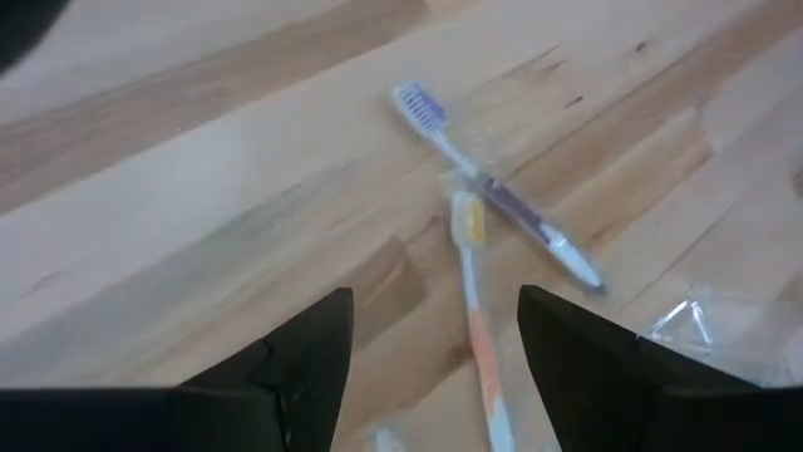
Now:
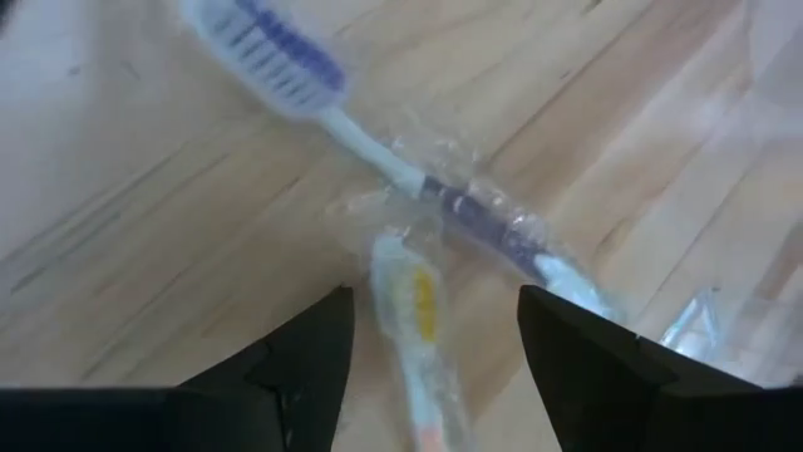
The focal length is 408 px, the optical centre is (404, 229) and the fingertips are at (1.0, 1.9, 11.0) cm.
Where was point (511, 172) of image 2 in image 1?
[527, 178]
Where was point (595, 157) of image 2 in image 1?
[595, 174]
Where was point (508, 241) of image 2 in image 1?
[525, 214]
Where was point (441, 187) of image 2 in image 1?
[486, 175]
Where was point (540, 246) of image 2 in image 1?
[543, 220]
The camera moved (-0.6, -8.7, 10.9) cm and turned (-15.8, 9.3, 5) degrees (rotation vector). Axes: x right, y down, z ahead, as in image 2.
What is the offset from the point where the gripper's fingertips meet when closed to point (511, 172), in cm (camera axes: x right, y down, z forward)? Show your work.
In image 1: (527, 178)
Lens distortion: small
With the camera's turn undone = (527, 178) rotated by (15.8, -9.3, -5) degrees = (454, 52)
Disparity in y = 52 − 172 = -120 px
Pixels from centre = 52 − 229 = -177 px
Depth = (focal length × move down − pixels from centre × move ahead) ÷ disparity = (408 × (-8.7) − (-177) × 10.9) ÷ (-120) = (-3549.6 − (-1929.3)) ÷ (-120) = -1620.3 ÷ (-120) = 13.5 cm
Right of the camera = (x − centre x) × depth ÷ focal length = (511 − 404) × 13.5 ÷ 408 = 3.5 cm
Down from the camera = (y − centre y) × depth ÷ focal length = (172 − 229) × 13.5 ÷ 408 = -1.9 cm
From the fingertips = (right, down, depth) − fingertips = (3.5, -1.9, 13.5) − (1.0, 1.9, 11.0) = (2.5, -3.8, 2.5) cm
Would closing now pinch that exact spot? no
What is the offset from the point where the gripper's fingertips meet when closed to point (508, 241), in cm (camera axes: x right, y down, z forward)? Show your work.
In image 1: (525, 214)
Lens distortion: small
With the camera's turn undone = (525, 214) rotated by (15.8, -9.3, -5) degrees = (453, 92)
Disparity in y = 92 − 241 = -149 px
Pixels from centre = 92 − 229 = -137 px
Depth = (focal length × move down − pixels from centre × move ahead) ÷ disparity = (408 × (-8.7) − (-137) × 10.9) ÷ (-149) = (-3549.6 − (-1493.3)) ÷ (-149) = -2056.3 ÷ (-149) = 13.8 cm
Right of the camera = (x − centre x) × depth ÷ focal length = (508 − 404) × 13.8 ÷ 408 = 3.5 cm
Down from the camera = (y − centre y) × depth ÷ focal length = (241 − 229) × 13.8 ÷ 408 = 0.4 cm
From the fingertips = (right, down, depth) − fingertips = (3.5, 0.4, 13.8) − (1.0, 1.9, 11.0) = (2.5, -1.5, 2.8) cm
Would closing now pinch that exact spot? no
